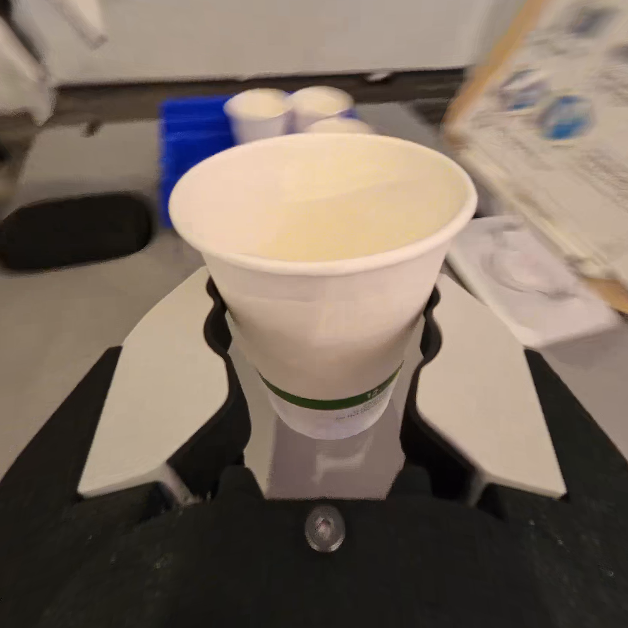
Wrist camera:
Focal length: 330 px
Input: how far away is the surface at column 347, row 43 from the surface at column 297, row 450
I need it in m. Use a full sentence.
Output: Measured in 3D, the distance from the surface at column 297, row 450 to the surface at column 347, row 43 is 3.194 m.
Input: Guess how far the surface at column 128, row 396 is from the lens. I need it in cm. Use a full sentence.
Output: In this image, the depth of the surface at column 128, row 396 is roughly 7.5 cm.
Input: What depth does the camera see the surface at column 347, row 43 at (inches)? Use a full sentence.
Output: Measured from the camera, the surface at column 347, row 43 is 99.2 in away.
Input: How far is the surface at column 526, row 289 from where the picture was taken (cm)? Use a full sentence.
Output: The estimated depth of the surface at column 526, row 289 from the camera is 43.3 cm.
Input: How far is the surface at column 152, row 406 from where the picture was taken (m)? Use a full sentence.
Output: In camera coordinates, the surface at column 152, row 406 has a depth of 0.073 m.
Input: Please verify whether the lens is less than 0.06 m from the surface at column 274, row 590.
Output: yes
